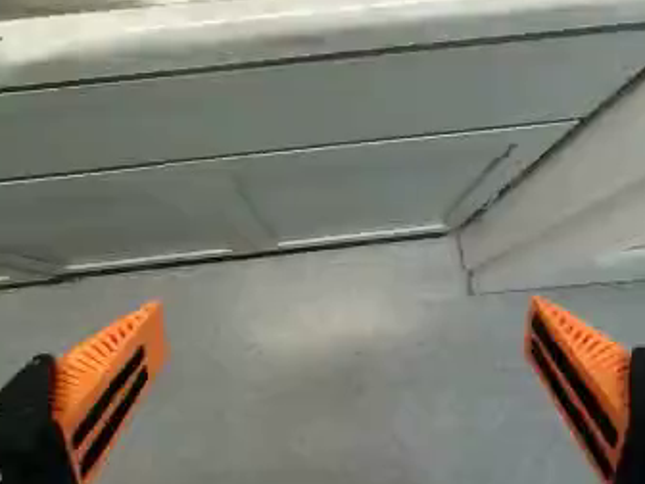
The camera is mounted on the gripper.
**Question:** the camera and the surface at 417,402 more than 200 centimeters apart? Return a boolean.
**Answer:** False

**Question:** Is the gap between the camera and the surface at 329,287 smaller than 86 centimeters? Return a boolean.
**Answer:** False

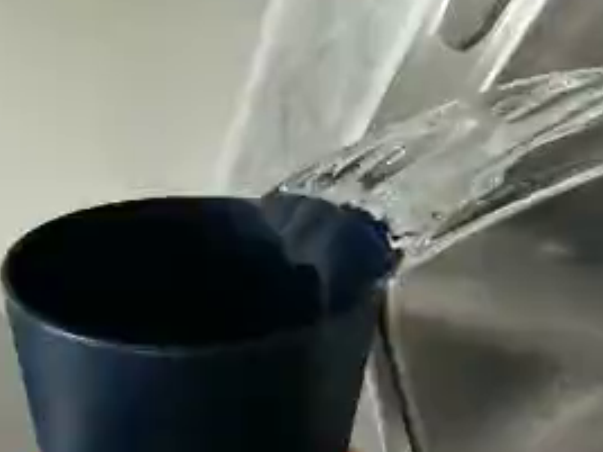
**Question:** the camera and the surface at 572,255 more than 60 centimeters apart? Return a boolean.
**Answer:** False

**Question:** Is the gap between the camera and the surface at 271,37 smaller than 91 centimeters? Return a boolean.
**Answer:** True

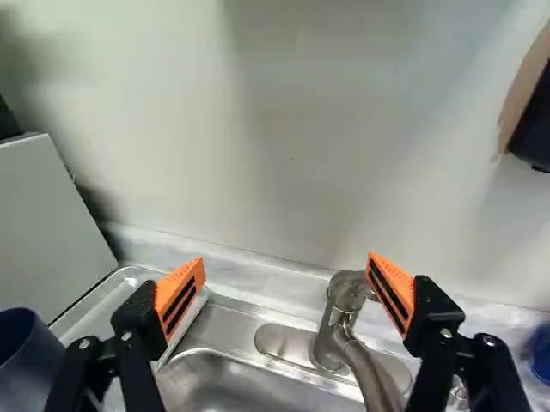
**Question:** the camera and the faucet at 348,296 more than 10 centimeters apart? Return a boolean.
**Answer:** True

**Question:** Is the gap between the camera and the metal tray at 107,304 smaller than 30 centimeters? Return a boolean.
**Answer:** False

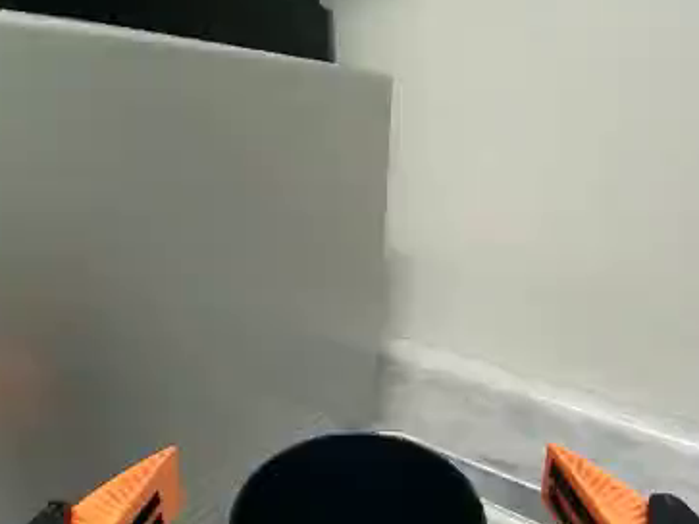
**Question:** the camera and the wall at 669,160 more than 20 centimeters apart? Return a boolean.
**Answer:** True

**Question:** Is the gap between the camera and the surface at 499,126 smaller than 55 centimeters? Return a boolean.
**Answer:** True

